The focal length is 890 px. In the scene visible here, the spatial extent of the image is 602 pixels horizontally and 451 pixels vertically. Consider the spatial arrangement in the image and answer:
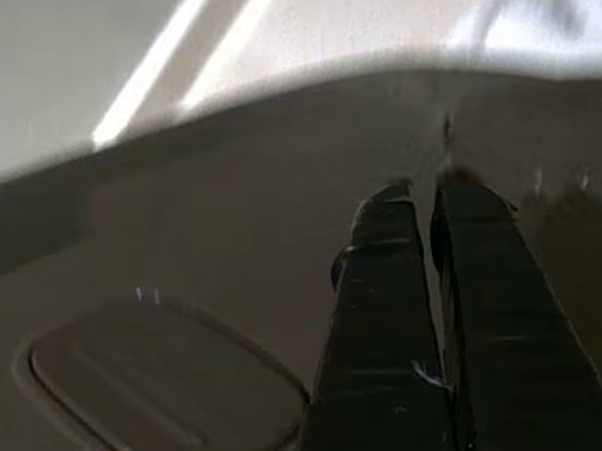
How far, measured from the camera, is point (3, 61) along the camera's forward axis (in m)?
0.662

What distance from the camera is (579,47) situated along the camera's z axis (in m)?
0.511

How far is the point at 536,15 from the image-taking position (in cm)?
53.0

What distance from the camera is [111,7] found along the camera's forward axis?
0.702 metres
